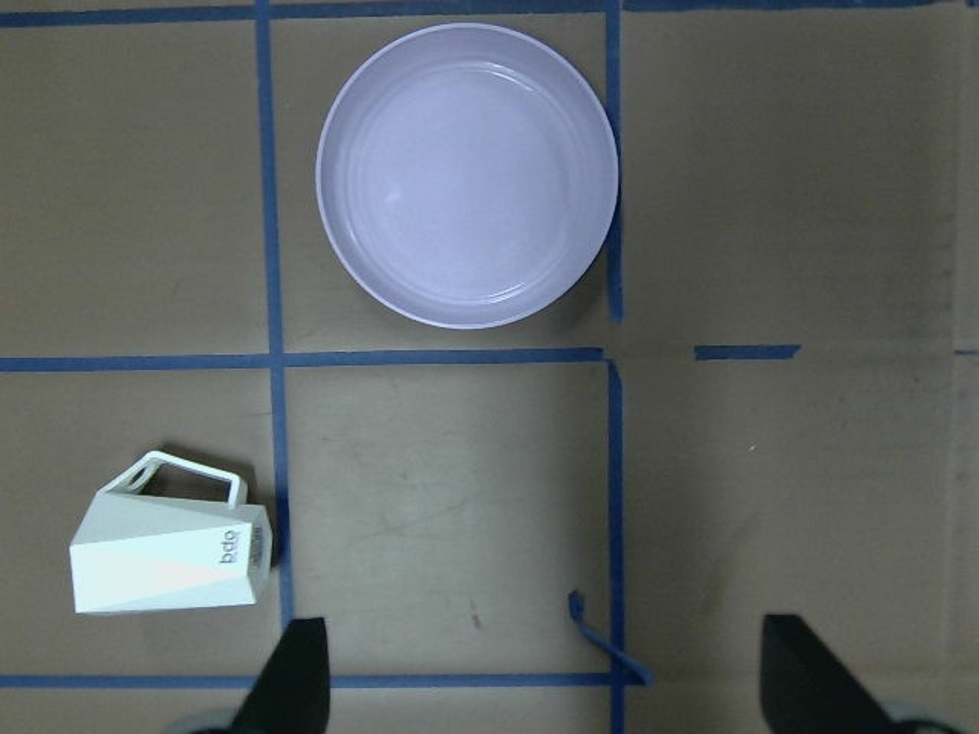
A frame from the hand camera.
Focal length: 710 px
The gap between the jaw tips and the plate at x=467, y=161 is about 15.2 in.
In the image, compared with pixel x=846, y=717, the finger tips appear higher.
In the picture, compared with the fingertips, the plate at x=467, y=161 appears higher.
